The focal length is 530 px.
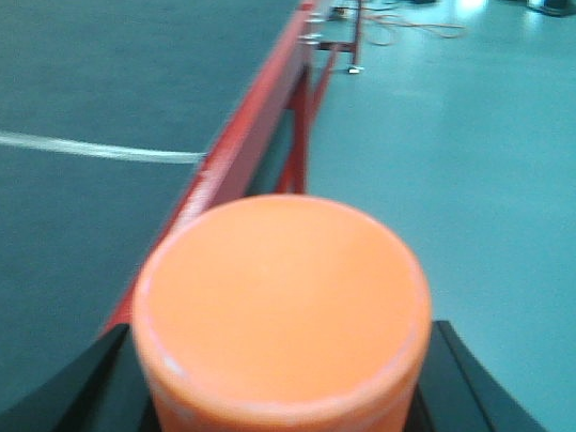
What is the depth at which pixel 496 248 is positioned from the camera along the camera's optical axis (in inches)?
77.46

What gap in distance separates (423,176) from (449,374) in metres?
2.36

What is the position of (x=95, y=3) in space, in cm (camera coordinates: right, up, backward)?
(-36.3, 40.1, -98.7)

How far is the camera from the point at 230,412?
0.07 metres

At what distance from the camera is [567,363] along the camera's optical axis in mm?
1559

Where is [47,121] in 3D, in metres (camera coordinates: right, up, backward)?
(-0.354, 0.140, -0.770)

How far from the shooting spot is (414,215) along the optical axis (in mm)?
2130

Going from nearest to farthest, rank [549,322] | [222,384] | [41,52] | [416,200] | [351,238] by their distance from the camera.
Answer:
[222,384], [351,238], [41,52], [549,322], [416,200]

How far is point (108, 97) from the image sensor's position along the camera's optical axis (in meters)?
0.82

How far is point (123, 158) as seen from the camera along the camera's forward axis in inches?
27.15

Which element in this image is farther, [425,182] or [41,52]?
[425,182]

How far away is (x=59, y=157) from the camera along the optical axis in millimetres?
694

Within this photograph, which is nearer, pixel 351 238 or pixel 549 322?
pixel 351 238

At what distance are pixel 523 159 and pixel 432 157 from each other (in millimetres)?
415

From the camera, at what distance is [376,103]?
3004mm

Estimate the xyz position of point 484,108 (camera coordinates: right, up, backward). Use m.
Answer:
(1.081, 0.592, -2.939)

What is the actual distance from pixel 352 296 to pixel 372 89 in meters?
3.20

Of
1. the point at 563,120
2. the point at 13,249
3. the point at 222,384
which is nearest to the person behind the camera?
the point at 222,384

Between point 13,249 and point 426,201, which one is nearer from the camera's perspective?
point 13,249

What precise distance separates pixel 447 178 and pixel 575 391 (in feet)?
3.60

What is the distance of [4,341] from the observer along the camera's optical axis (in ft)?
1.51

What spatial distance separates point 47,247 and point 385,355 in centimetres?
54.7
